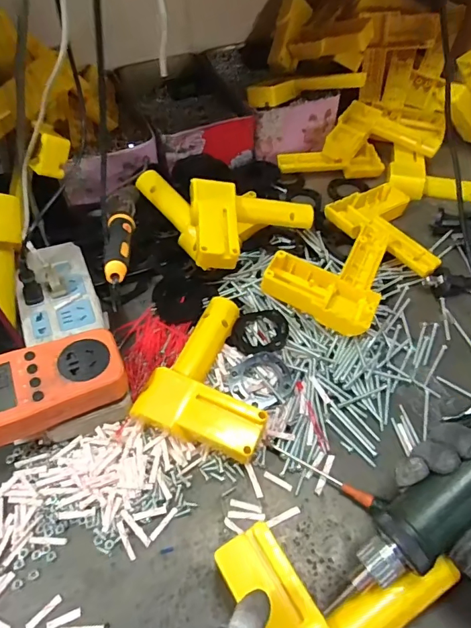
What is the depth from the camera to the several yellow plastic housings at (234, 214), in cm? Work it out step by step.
Opposite edges: (136, 187), (314, 216)
Actual size parallel to the image plane: about 20.9 cm
Size in pixels = sqrt((314 - 136)^2 + (216 - 187)^2) = 180 px
Focal length: about 440 px
Distance = focal length * actual size / size in pixels = 440 * 20.9 / 180 = 51.1 cm
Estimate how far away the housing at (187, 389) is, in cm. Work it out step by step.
Opposite edges: (234, 302), (173, 436)
Actual size parallel to the image plane: about 13.7 cm
Size in pixels = sqrt((234 - 173)^2 + (436 - 302)^2) = 147 px
Distance = focal length * actual size / size in pixels = 440 * 13.7 / 147 = 41.0 cm
